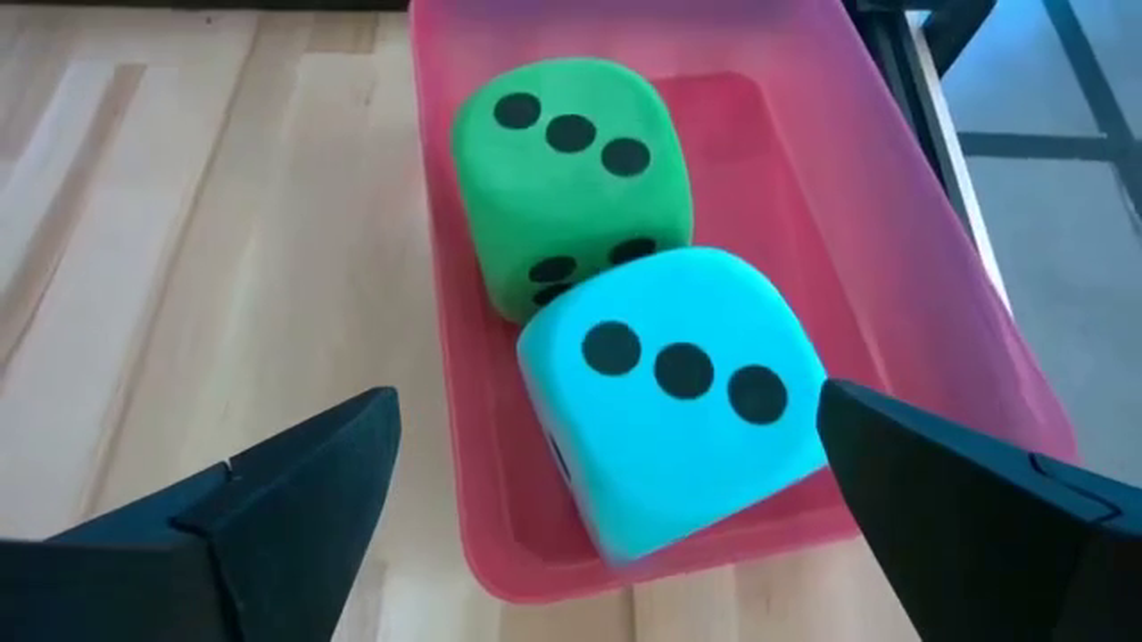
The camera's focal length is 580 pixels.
Ignore everything else; how wide is the teal die at <680, 393>, in centimeters? Return JSON.
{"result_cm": 8.1}
Of the teal die at <680, 393> and the bright green die at <568, 177>, which one is farther from the camera? Return JSON.
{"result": "bright green die"}
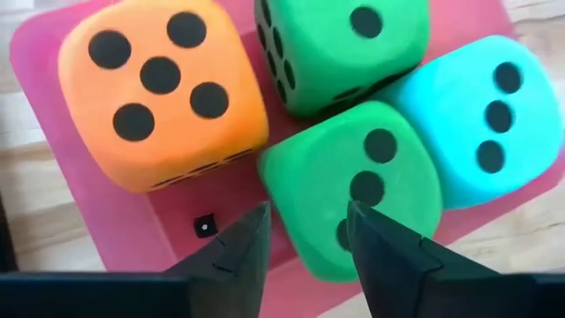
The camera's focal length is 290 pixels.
Ignore everything else; how wide is the tiny dark bead, in centimeters? Return JSON.
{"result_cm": 1.5}
Of the orange die at <162, 93> and the tiny dark bead, which one is farther from the camera? Return JSON.
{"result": "tiny dark bead"}
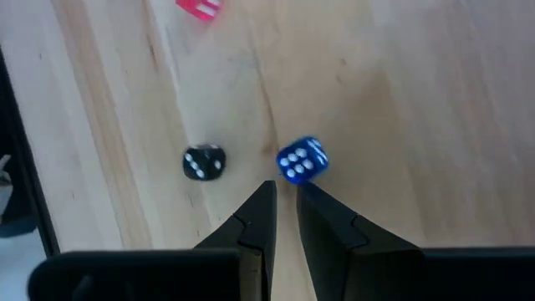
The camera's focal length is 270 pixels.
Ignore everything else; how wide is the tiny blue die, in centimeters? Return JSON.
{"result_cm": 1.7}
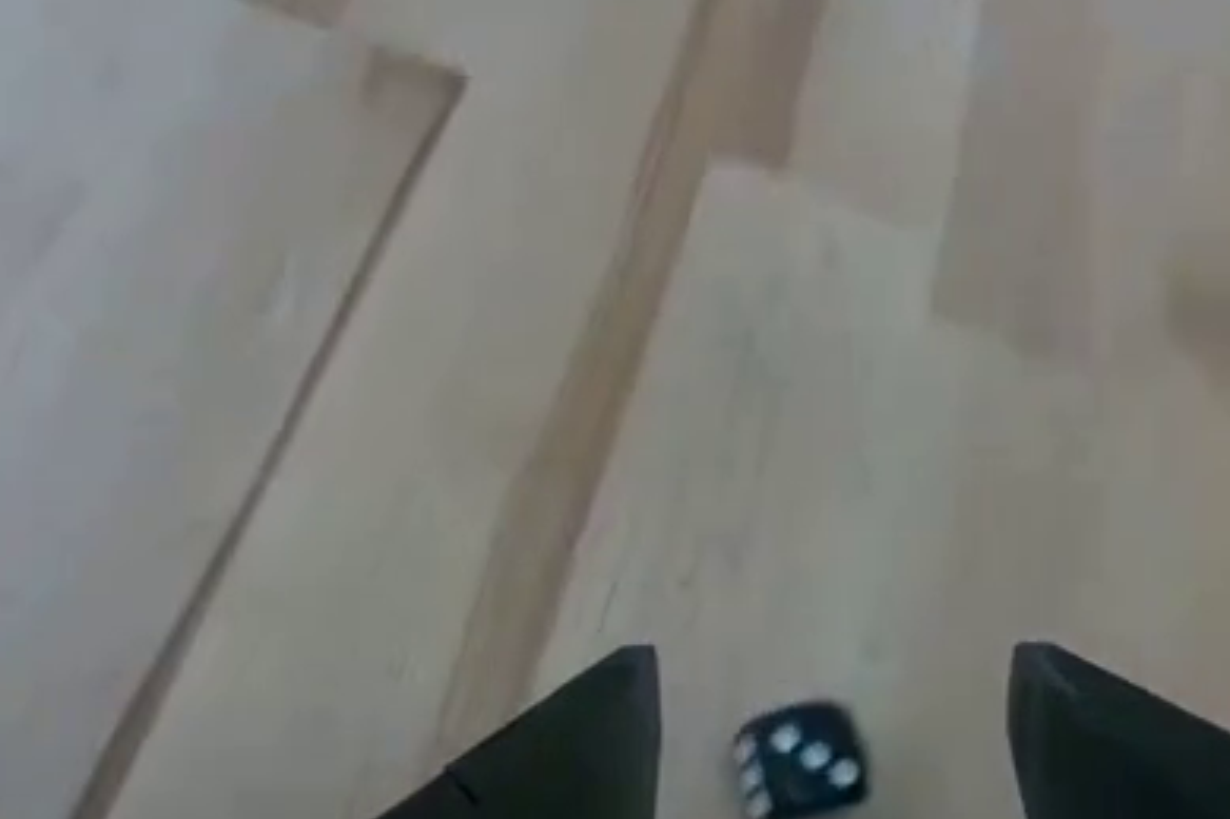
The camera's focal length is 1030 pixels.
Ignore everything else; how wide is the small black die, in centimeters? Return JSON.
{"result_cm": 1.7}
